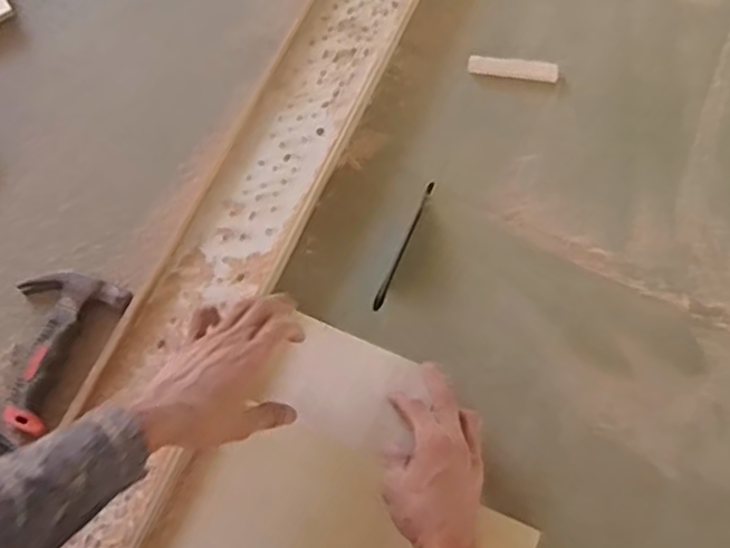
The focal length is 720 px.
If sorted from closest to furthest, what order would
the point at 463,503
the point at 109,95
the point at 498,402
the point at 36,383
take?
the point at 463,503
the point at 36,383
the point at 498,402
the point at 109,95

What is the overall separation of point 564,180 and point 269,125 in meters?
0.316

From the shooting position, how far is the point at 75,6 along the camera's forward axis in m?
0.806

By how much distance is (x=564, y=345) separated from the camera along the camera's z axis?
710 millimetres

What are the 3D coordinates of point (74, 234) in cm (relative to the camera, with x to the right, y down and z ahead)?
(-29.6, -4.0, 70.7)

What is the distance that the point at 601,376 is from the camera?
0.702 meters

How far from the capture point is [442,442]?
592mm

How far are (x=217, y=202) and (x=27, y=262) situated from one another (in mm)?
199

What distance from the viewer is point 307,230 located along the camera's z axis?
738mm

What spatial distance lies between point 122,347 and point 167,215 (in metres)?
0.150

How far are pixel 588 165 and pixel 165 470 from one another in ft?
1.743

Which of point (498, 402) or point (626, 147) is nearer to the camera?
point (498, 402)

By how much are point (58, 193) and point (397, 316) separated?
37.1cm

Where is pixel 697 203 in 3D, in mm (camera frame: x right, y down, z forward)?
(348, -73, 789)

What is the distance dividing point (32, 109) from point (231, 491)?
0.457 meters

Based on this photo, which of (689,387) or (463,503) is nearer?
(463,503)

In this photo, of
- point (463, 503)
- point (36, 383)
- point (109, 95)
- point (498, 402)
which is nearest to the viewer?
point (463, 503)

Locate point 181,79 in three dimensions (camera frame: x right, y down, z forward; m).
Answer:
(-0.203, -0.213, 0.778)

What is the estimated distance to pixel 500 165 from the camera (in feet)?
2.568

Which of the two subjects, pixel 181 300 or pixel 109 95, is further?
pixel 109 95

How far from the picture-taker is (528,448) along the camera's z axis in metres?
0.679

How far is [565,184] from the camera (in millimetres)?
776

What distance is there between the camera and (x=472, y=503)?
1.915ft
